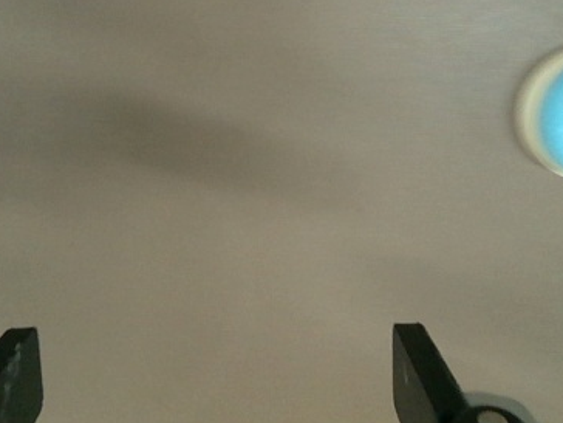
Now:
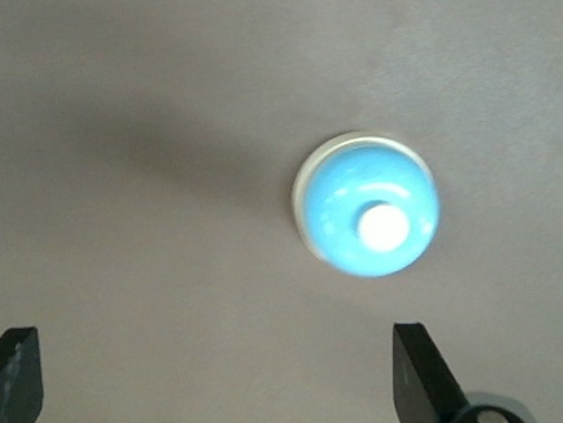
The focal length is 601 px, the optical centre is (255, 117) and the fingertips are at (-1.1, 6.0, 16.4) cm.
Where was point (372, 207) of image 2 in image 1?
out of view
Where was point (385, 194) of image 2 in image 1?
out of view
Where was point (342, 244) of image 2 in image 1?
out of view
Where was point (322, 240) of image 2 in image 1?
out of view
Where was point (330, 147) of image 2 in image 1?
[553, 64]
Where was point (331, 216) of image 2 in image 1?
out of view
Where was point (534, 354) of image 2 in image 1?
out of view
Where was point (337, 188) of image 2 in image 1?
out of view
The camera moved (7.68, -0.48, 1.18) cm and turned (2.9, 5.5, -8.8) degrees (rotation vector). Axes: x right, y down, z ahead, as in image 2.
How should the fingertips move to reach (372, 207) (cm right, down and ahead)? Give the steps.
Match in image 1: out of view, so can't triangulate
Estimated depth ≈ 24.4 cm
Right of the camera = (x − centre x) × depth ÷ focal length = (372 − 255) × 24.4 ÷ 601 = 4.8 cm
Down from the camera = (y − centre y) × depth ÷ focal length = (207 − 117) × 24.4 ÷ 601 = 3.7 cm
From the fingertips = (right, down, depth) − fingertips = (4.8, 3.7, 24.4) − (-1.1, 6.0, 16.4) = (5.9, -2.3, 8.0) cm
Would closing now pinch that exact spot? no
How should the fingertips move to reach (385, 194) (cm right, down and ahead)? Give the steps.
Match in image 1: out of view, so can't triangulate
Estimated depth ≈ 24.5 cm
Right of the camera = (x − centre x) × depth ÷ focal length = (385 − 255) × 24.5 ÷ 601 = 5.3 cm
Down from the camera = (y − centre y) × depth ÷ focal length = (194 − 117) × 24.5 ÷ 601 = 3.1 cm
From the fingertips = (right, down, depth) − fingertips = (5.3, 3.1, 24.5) − (-1.1, 6.0, 16.4) = (6.4, -2.9, 8.1) cm
Would closing now pinch that exact spot? no
